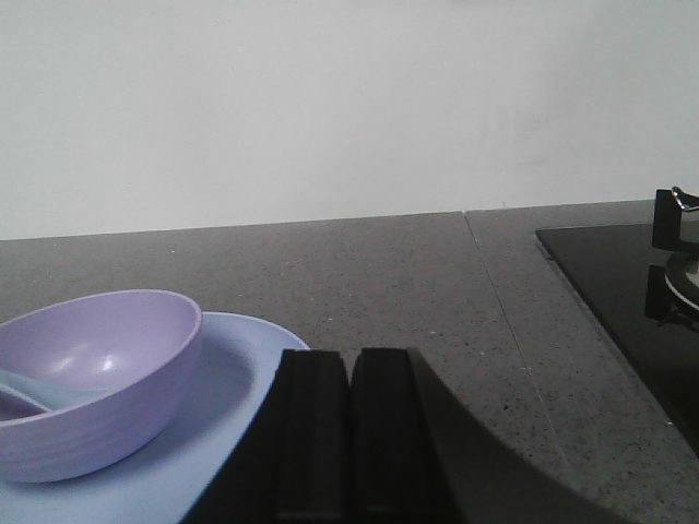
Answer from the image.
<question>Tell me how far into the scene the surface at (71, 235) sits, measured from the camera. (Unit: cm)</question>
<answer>71.3 cm</answer>
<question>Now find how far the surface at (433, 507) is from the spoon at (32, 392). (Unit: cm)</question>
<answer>27.6 cm</answer>
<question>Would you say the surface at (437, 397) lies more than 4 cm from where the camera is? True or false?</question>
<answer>true</answer>
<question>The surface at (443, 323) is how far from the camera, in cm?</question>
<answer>39.2 cm</answer>
